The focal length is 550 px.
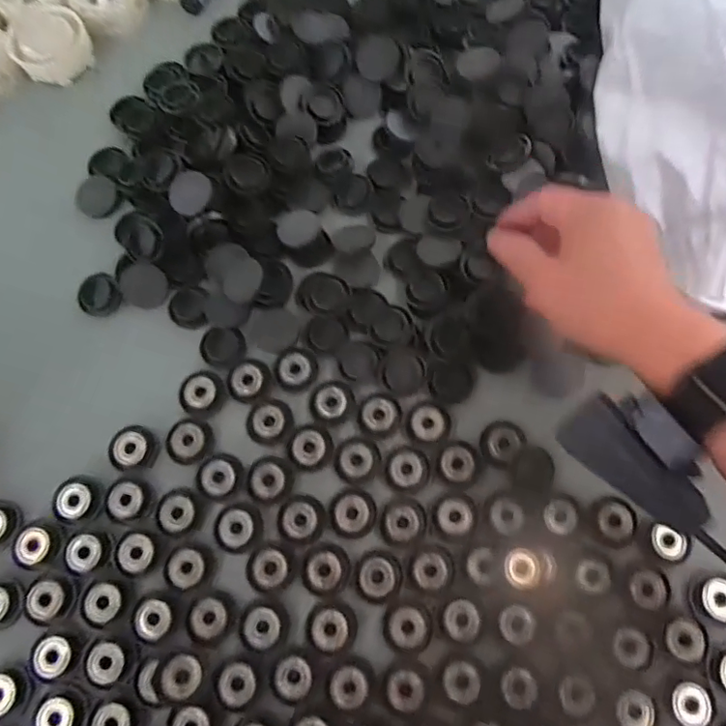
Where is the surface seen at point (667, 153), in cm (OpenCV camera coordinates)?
(19.8, -13.6, 34.2)

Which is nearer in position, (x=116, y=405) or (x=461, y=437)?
(x=461, y=437)

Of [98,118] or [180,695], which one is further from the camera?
[98,118]

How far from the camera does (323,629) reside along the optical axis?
34.7 cm

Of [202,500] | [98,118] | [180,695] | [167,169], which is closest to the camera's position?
[180,695]

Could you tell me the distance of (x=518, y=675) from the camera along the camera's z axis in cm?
33.4

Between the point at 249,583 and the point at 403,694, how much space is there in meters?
0.115

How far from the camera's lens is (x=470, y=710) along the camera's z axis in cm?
33.4

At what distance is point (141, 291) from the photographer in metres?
0.424

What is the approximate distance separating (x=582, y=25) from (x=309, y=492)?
44.3cm

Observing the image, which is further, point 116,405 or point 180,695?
point 116,405

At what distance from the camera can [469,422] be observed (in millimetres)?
383

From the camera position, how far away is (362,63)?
435 millimetres

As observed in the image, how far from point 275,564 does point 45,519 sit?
16.1 centimetres

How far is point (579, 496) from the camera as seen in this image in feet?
1.181

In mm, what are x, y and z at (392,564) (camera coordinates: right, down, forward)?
(19, 128, 356)

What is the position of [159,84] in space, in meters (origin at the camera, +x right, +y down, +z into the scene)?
(-0.168, -0.231, 0.460)

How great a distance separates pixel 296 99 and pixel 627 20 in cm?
25.5

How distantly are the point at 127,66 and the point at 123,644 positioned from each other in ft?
1.531

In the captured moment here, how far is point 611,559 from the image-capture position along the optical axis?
345 millimetres

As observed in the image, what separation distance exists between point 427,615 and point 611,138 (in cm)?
34.4

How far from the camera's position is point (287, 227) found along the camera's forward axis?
0.422m

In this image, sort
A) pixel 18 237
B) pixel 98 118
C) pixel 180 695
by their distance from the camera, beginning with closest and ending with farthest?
pixel 180 695
pixel 98 118
pixel 18 237
